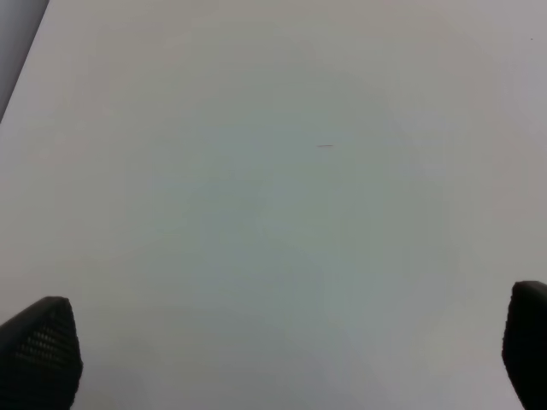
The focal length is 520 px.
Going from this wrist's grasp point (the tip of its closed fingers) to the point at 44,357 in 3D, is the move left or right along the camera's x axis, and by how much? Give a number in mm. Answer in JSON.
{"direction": "left", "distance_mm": 50}

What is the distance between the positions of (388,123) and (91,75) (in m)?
0.280

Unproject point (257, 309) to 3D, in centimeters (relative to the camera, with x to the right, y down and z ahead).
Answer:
(-1.3, 7.5, 37.5)

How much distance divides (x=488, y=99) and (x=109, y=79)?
1.150 ft

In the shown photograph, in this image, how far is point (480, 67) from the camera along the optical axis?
500 mm

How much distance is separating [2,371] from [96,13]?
52.5 centimetres

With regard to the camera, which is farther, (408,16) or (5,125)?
(408,16)

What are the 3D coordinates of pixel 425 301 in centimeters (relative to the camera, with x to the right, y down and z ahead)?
(10.7, 6.8, 37.7)

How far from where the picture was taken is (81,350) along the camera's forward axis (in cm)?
36.0

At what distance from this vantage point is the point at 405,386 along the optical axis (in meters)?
0.346

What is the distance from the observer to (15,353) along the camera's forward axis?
9.5 centimetres

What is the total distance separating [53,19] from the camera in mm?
539

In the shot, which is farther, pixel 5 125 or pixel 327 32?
pixel 327 32

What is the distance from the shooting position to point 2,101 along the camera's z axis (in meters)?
0.494

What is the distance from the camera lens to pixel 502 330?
366 millimetres

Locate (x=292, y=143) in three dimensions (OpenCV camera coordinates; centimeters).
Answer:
(1.4, -5.4, 45.4)

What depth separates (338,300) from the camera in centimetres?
37.8

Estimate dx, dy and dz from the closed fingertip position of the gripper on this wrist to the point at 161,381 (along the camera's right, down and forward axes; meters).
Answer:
(-0.080, 0.089, 0.229)

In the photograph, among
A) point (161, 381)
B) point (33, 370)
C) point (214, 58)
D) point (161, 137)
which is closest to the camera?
point (33, 370)

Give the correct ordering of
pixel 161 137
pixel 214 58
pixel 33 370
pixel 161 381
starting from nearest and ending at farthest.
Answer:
pixel 33 370 < pixel 161 381 < pixel 161 137 < pixel 214 58

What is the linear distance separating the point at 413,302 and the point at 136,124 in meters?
0.279

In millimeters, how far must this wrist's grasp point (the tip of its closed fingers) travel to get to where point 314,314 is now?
258

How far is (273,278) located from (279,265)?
12mm

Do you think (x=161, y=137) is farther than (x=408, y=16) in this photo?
No

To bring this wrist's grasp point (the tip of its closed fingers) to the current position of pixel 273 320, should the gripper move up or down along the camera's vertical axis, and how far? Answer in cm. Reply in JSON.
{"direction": "down", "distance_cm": 5.4}

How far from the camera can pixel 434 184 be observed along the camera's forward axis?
430 millimetres

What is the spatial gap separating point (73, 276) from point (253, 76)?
0.242 metres
